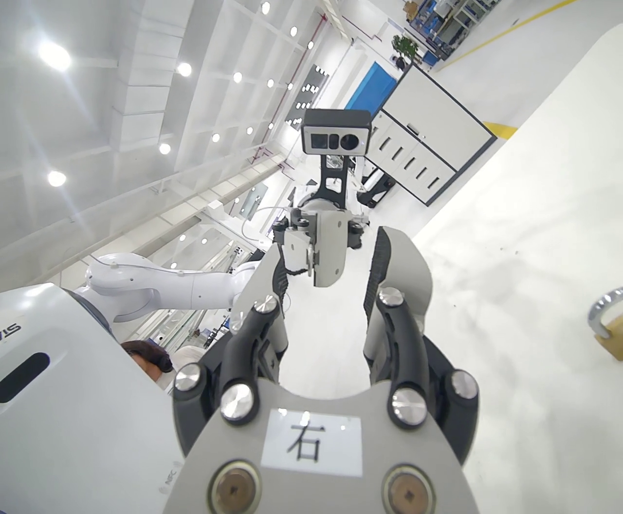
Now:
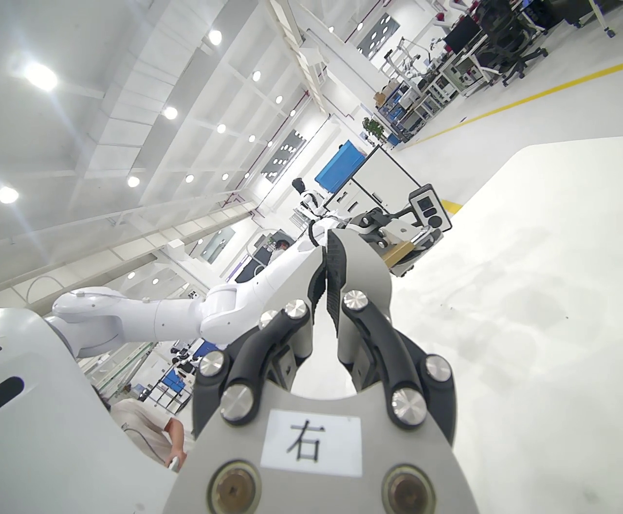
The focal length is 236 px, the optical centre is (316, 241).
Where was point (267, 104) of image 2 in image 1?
[282, 39]
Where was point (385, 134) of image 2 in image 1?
[420, 53]
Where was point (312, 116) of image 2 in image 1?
[333, 45]
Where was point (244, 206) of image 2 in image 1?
[273, 160]
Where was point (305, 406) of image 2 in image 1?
on the gripper
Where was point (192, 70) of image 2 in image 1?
[198, 16]
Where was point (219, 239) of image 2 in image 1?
[254, 196]
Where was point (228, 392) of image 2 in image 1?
on the gripper
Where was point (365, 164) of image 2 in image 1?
[397, 90]
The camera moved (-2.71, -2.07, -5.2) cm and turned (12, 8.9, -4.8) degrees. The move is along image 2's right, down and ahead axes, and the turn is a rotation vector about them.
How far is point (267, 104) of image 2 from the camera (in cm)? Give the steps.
Same point in image 1: (282, 39)
Lens distortion: too large to triangulate
Depth: about 503.5 cm
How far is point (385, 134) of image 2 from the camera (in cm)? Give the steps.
Same point in image 1: (420, 53)
Lens distortion: too large to triangulate
Depth: about 554.1 cm
